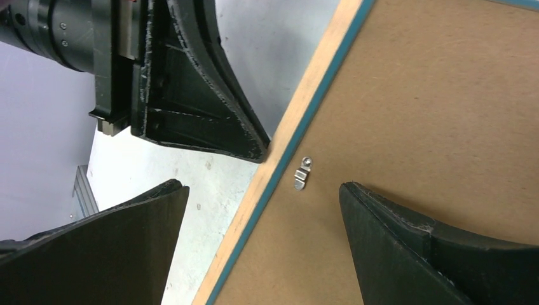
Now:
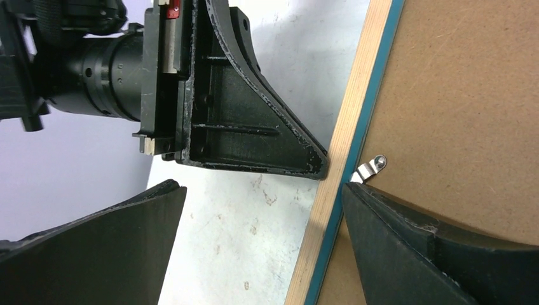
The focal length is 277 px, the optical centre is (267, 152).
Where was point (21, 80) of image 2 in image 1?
moved
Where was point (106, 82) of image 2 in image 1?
moved
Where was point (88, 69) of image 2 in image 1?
moved
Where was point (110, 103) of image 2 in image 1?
moved
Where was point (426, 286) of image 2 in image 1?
on the gripper
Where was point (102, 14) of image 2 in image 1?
out of view
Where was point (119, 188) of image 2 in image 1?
[73, 84]
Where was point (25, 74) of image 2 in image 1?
moved
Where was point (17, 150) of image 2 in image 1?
out of view
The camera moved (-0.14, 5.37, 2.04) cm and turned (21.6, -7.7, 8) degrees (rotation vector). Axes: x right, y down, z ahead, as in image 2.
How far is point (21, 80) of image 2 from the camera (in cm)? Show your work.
In image 1: it moved, so can't triangulate
Depth by eye ≈ 15.8 cm
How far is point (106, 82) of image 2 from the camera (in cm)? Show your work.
In image 1: it moved, so can't triangulate
Depth by eye ≈ 16.6 cm
